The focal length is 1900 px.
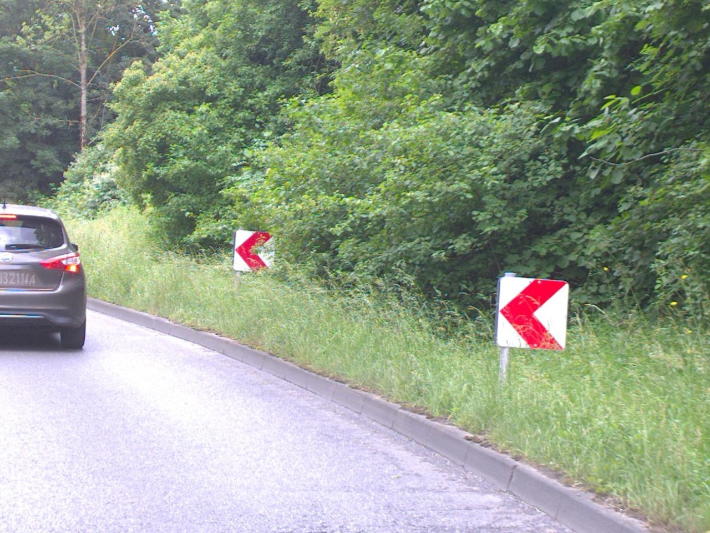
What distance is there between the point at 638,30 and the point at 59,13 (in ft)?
160

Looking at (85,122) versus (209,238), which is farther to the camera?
(85,122)

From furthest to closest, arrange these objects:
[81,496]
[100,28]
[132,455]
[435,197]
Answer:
1. [100,28]
2. [435,197]
3. [132,455]
4. [81,496]

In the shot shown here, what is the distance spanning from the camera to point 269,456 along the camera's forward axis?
40.3 feet

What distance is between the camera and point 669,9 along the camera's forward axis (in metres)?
16.7

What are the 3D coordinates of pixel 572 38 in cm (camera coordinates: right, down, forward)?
(199, -207, 1745)

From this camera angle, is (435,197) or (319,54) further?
(319,54)

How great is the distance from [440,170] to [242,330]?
9.40 ft

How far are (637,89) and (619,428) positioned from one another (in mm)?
7835

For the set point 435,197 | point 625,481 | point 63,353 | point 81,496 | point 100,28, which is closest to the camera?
point 625,481

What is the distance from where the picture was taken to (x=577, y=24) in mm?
17467

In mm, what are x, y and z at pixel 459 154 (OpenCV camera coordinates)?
(944, -1018, 17320)

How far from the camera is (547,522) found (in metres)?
9.58

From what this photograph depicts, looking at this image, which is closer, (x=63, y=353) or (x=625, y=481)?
(x=625, y=481)

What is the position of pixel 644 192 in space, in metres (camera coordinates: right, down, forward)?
(2.70, -0.69, 17.81)

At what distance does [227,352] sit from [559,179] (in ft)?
15.9

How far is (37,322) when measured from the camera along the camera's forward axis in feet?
63.1

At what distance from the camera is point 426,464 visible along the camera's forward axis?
11828 mm

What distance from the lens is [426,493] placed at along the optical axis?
35.3 feet

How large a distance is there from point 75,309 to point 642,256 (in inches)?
229

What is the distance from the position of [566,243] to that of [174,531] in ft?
30.8

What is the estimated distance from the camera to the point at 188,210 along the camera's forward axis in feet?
107

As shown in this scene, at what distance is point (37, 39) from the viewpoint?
208 ft
